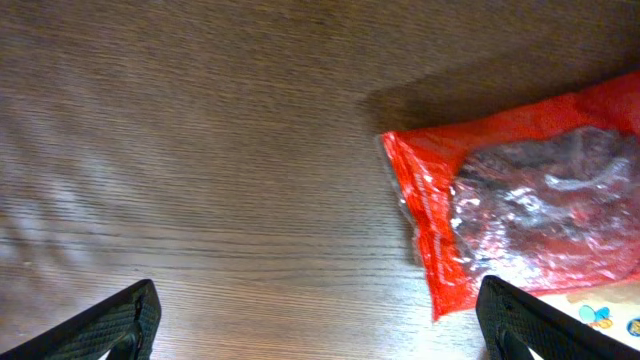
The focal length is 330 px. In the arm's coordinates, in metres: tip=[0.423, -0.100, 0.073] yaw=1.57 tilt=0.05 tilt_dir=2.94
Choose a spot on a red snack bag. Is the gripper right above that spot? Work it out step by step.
Red snack bag: at (518, 179)
Spot straight below the gripper: (317, 183)
Error right in the picture: about 0.085 m
Error up in the picture: about 0.016 m
Picture right, in the arm's axes = (cos(yaw), sin(yaw)) = (cos(1.57), sin(1.57)) = (0.001, 1.000)
Picture up, in the arm's axes = (-sin(yaw), cos(yaw)) = (-1.000, 0.001)
Move = error right * picture right + error up * picture up = 0.085 * (0.001, 1.000) + 0.016 * (-1.000, 0.001) = (-0.016, 0.085) m
New position = tip + move = (0.423, -0.100) + (-0.016, 0.085) = (0.407, -0.015) m
Length of the move = sqrt((-0.016)^2 + 0.085^2) = 0.086 m
Lined up (within 0.02 m)? 0.086 >= 0.02, so no
